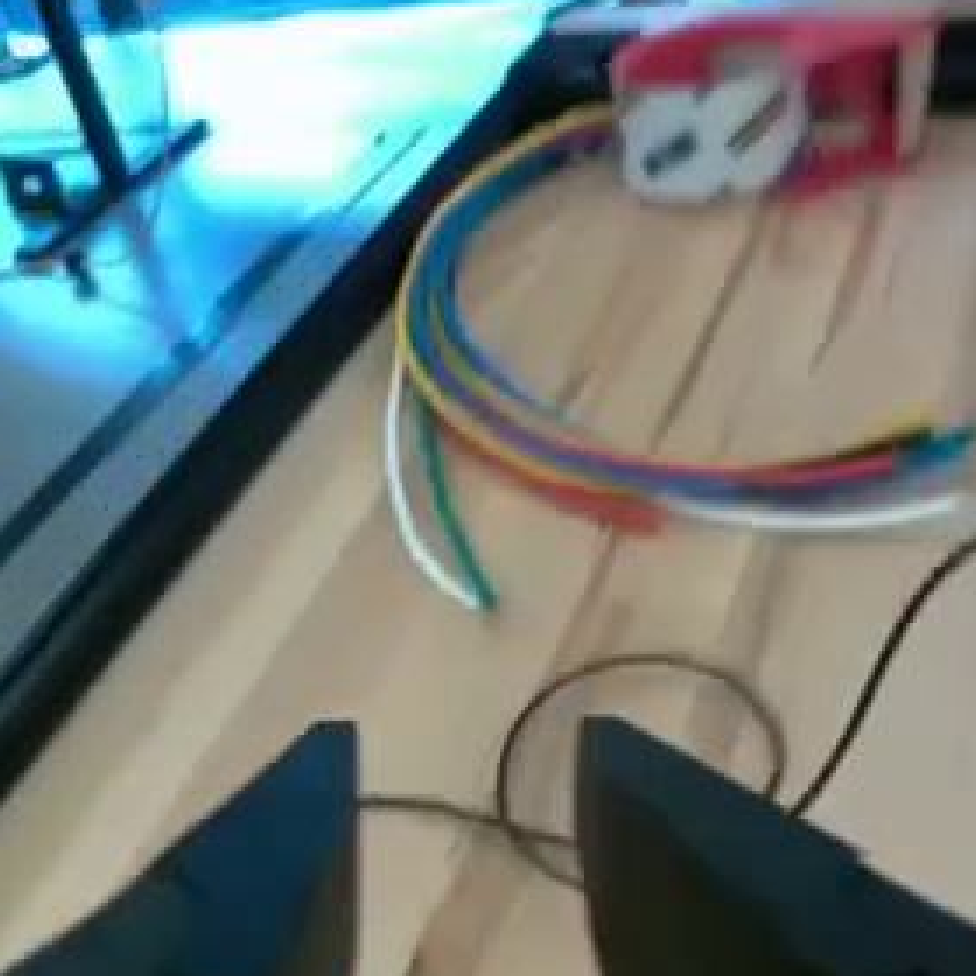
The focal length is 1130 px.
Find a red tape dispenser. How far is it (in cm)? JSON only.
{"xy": [771, 96], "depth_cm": 48.5}
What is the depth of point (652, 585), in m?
0.35
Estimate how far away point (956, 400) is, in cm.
38.2
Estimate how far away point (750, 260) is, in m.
0.47
